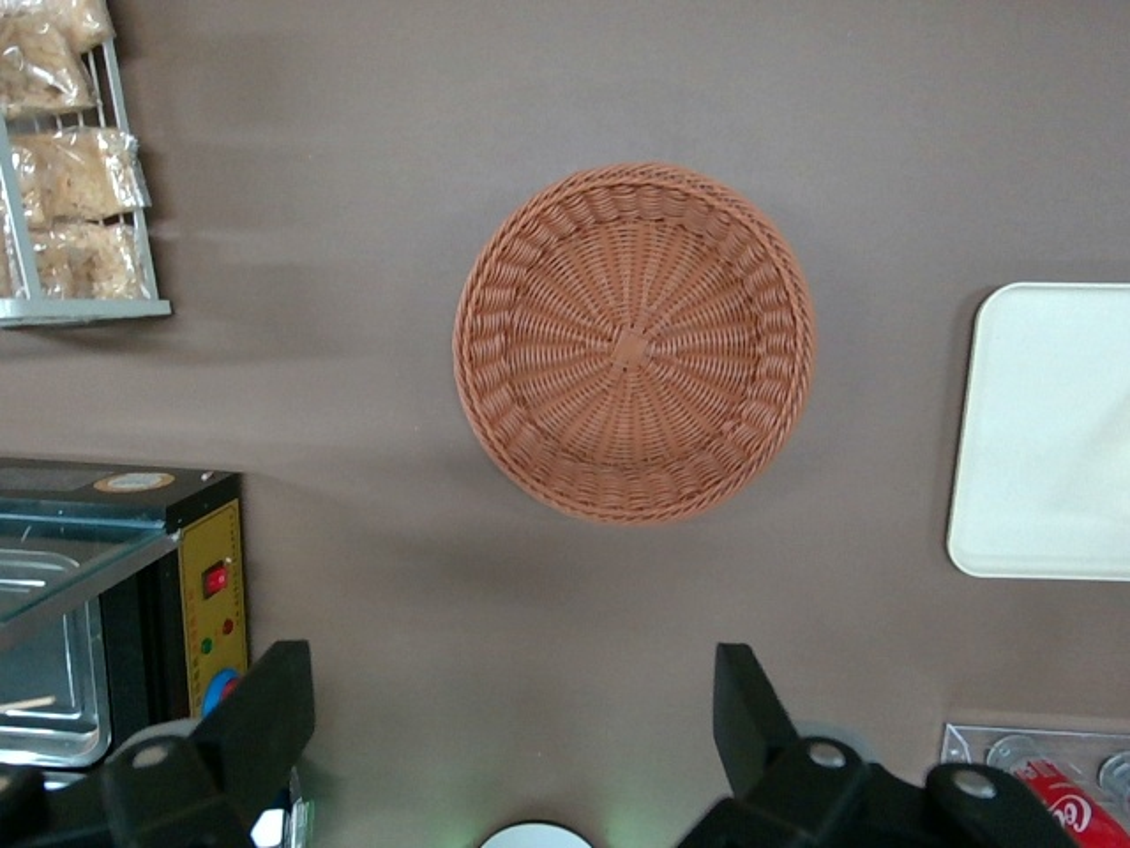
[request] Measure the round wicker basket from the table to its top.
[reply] approx. 6.0 cm
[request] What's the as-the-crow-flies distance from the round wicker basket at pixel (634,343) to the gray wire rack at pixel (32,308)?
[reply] approx. 45.1 cm
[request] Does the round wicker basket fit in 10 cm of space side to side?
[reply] no
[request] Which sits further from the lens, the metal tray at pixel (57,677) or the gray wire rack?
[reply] the metal tray
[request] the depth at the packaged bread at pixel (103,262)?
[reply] approx. 57.9 cm
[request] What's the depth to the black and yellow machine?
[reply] approx. 54.2 cm
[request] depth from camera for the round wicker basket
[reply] approx. 59.9 cm
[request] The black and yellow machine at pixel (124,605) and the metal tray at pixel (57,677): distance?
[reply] approx. 10.9 cm
